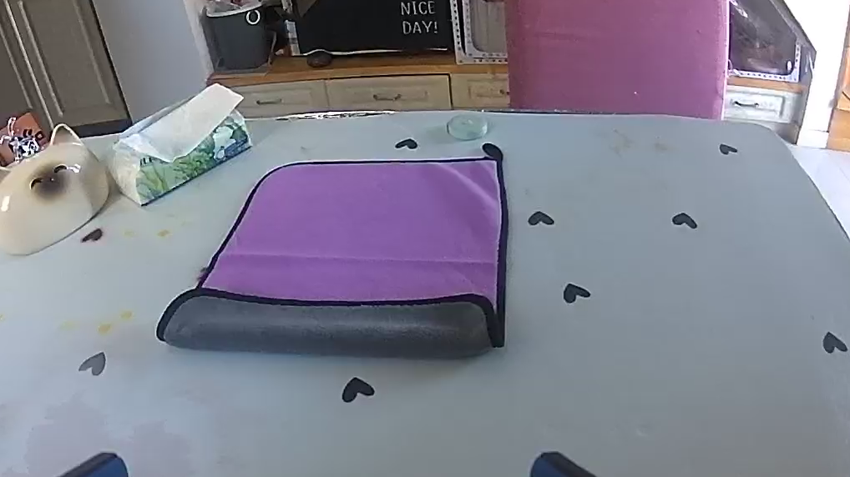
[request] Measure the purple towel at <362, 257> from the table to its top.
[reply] 28 mm.
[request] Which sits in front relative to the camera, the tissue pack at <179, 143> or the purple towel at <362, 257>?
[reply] The purple towel.
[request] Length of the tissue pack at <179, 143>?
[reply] 183 mm.
